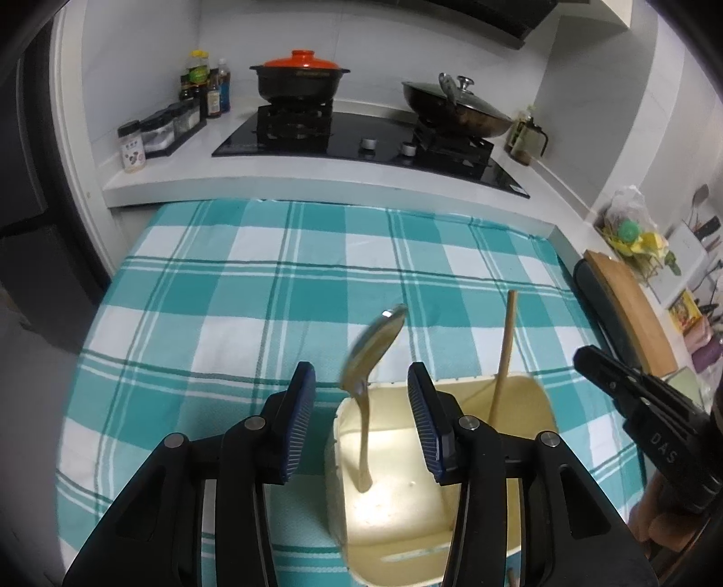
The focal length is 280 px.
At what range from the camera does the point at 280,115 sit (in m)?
0.54

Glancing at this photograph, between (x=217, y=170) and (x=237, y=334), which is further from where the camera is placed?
(x=217, y=170)

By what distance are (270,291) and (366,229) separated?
0.643ft

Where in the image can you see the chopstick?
(504,356)

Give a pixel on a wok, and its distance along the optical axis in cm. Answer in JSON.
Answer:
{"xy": [457, 108], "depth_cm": 48.8}

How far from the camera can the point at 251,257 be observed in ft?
1.23

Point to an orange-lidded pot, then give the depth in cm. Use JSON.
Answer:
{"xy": [300, 76], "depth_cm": 45.9}

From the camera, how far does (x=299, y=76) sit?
0.46m

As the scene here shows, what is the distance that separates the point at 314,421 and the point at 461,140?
2.368ft

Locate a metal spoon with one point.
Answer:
(372,350)

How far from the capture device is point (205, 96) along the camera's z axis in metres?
0.59

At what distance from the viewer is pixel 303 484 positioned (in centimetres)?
21.0

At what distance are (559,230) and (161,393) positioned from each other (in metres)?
0.78

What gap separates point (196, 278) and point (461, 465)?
37.5 centimetres

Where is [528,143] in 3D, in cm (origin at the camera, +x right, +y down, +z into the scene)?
(62.4, -57.3, 76.9)

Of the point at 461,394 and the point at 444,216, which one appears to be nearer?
the point at 461,394

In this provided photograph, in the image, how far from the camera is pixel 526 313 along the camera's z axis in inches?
15.54

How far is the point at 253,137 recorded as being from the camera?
0.53 metres

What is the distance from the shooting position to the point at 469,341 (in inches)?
13.55

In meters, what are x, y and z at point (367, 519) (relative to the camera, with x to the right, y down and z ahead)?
(0.008, 0.199, 0.195)

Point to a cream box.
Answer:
(336, 456)
